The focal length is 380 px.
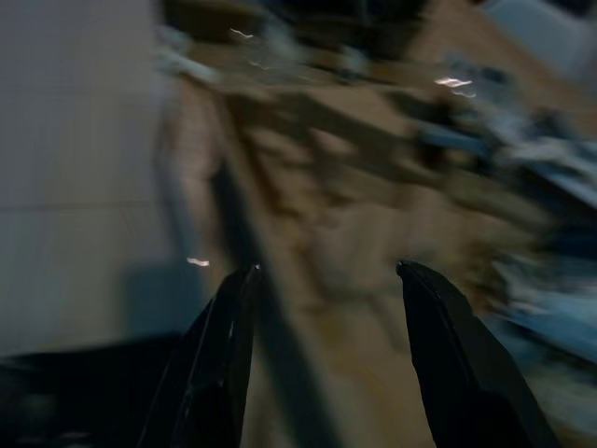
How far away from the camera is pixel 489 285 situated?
0.872 ft

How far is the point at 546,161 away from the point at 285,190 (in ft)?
0.658

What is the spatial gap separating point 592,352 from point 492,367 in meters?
0.173

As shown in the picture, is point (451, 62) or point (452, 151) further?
point (451, 62)

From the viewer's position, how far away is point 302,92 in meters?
0.312

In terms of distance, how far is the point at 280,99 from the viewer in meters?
0.309

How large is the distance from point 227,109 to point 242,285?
0.240 m

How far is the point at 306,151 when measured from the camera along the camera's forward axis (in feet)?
1.009

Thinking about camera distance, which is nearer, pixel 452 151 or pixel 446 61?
pixel 452 151

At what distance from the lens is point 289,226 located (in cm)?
25.2

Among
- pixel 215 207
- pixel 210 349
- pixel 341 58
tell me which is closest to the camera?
pixel 210 349

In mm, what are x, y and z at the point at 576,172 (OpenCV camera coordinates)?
(212, -34, 286)

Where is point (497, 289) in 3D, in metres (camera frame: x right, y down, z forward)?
(0.140, 0.051, 0.263)

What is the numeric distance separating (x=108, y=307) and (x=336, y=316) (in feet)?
2.566

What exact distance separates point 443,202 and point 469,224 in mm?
25

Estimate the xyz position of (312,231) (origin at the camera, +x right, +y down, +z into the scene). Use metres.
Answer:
(0.008, 0.009, 0.247)

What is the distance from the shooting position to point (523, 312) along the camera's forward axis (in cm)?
22.8

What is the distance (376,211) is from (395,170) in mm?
59

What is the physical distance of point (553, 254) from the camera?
29.0 cm

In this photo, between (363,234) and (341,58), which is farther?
(341,58)

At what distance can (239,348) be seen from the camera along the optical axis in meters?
0.078

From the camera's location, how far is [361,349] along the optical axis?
0.214 metres

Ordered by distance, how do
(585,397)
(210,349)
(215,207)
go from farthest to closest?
(215,207) > (585,397) > (210,349)
